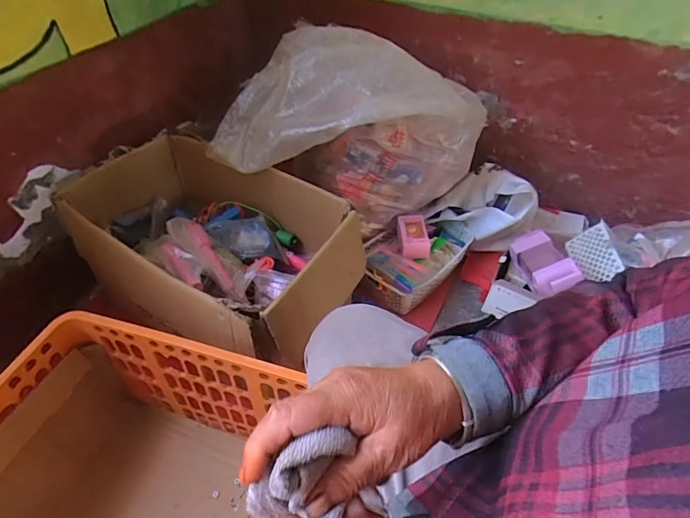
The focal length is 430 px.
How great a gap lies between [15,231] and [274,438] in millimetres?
940

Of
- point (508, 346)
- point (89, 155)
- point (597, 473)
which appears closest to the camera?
point (597, 473)

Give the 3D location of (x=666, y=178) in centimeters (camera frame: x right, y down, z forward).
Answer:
(78.4, -19.7, 105.4)

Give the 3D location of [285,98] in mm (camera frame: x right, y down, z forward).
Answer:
(-128, -344, 928)

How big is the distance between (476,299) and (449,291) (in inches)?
2.79

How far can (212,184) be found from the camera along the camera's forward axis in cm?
113.7

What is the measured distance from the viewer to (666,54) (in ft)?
2.93

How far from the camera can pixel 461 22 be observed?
1.08 metres

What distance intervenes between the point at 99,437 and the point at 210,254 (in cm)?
38.8

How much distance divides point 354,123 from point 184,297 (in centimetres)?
44.2

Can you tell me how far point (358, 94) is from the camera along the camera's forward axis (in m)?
0.87

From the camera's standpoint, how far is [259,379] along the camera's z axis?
0.63 meters

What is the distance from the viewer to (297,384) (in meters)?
0.60

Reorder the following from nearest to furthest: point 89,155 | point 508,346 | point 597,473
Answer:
point 597,473 < point 508,346 < point 89,155

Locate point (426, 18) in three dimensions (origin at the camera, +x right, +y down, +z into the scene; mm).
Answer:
(212, -624, 1120)

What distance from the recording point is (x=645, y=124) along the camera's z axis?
3.280 ft

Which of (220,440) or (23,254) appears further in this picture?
(23,254)

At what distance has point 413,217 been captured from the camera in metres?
1.09

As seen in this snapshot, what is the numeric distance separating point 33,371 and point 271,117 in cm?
63.0

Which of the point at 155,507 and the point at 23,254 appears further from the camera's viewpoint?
the point at 23,254

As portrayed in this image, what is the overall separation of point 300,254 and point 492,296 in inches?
17.70

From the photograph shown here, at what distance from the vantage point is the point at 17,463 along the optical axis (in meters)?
0.70

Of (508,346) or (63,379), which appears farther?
(63,379)
